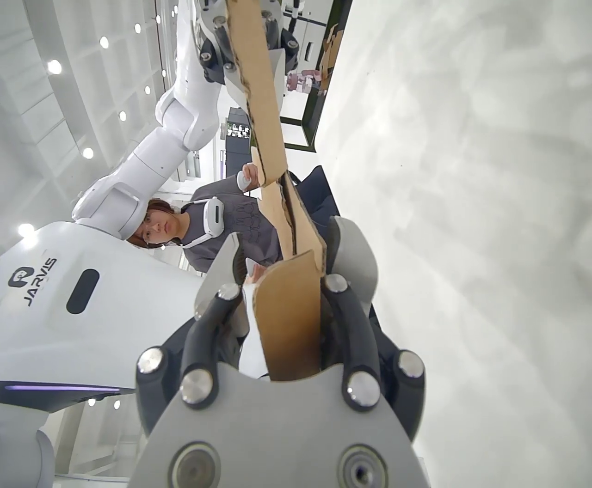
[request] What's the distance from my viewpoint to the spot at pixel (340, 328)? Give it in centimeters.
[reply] 7.5 centimeters
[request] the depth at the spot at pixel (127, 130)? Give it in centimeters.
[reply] 520.7 centimeters
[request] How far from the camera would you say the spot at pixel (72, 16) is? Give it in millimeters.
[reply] 3290 millimeters
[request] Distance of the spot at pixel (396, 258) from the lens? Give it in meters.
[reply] 0.311 meters
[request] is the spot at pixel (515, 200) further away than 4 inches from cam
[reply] yes
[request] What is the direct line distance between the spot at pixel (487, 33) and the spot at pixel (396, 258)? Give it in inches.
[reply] 10.3 inches
